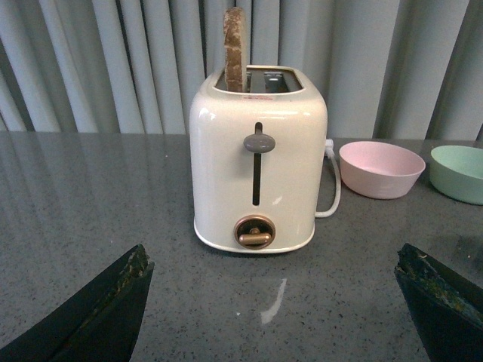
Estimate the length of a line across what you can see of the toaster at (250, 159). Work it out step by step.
Real size ≈ 11.6 cm
Edges: (191, 159), (322, 159)
Size in the image = 322 - 191 = 131 px
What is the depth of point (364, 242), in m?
0.335
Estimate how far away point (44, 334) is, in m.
0.062
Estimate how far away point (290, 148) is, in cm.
24.8
